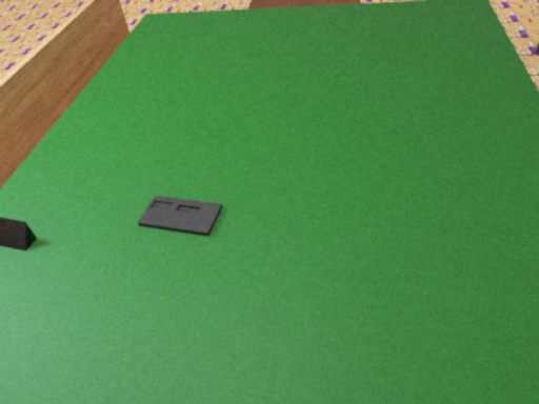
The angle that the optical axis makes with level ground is 44°.
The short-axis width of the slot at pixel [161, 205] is 19 mm.
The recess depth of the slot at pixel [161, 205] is 4 mm.
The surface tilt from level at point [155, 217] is 0°.
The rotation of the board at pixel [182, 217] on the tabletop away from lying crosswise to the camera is 16°.
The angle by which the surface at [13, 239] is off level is 55°.
